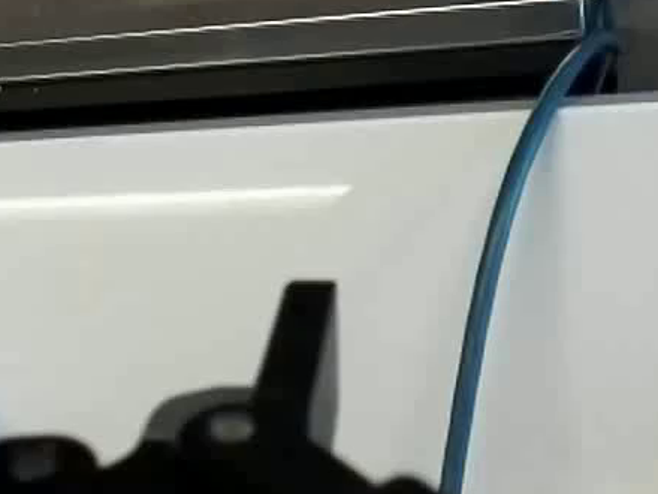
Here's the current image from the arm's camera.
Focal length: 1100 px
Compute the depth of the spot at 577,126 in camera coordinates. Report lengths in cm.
About 42.9 cm
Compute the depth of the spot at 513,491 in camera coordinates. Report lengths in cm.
About 46.9 cm
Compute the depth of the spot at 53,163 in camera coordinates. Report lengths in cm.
About 49.4 cm
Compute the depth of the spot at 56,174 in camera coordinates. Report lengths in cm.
About 49.5 cm
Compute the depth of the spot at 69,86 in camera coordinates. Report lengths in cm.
About 51.6 cm
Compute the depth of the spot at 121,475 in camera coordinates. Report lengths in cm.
About 11.8 cm
